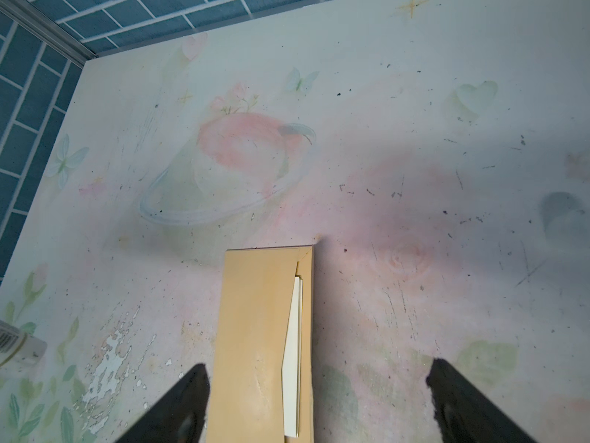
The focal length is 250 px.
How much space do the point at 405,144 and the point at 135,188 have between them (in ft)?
1.267

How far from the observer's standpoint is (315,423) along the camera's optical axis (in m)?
0.212

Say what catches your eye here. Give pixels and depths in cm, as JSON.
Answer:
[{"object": "worktop", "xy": [454, 153], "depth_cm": 22.3}, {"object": "envelope", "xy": [255, 326], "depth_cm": 25.8}]

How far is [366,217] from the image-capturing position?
0.242 meters

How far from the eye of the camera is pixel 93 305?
1.223ft

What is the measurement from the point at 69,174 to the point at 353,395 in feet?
1.910

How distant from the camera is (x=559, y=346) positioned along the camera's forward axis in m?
0.159

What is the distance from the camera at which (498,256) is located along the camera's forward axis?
18.8 cm

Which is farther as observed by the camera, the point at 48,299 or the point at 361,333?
the point at 48,299

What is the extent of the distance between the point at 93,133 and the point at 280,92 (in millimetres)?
385

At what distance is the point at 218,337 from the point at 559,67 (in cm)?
40.5

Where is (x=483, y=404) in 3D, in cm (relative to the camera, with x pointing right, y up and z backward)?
(5.5, -4.9, -6.5)

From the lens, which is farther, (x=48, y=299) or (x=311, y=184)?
(x=48, y=299)

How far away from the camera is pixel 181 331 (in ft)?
0.976

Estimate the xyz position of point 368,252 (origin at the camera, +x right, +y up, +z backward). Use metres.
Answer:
(0.071, -0.028, -0.232)

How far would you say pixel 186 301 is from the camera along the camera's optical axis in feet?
1.005

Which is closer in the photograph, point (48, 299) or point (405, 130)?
point (405, 130)

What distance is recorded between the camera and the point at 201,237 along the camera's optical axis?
1.059 ft
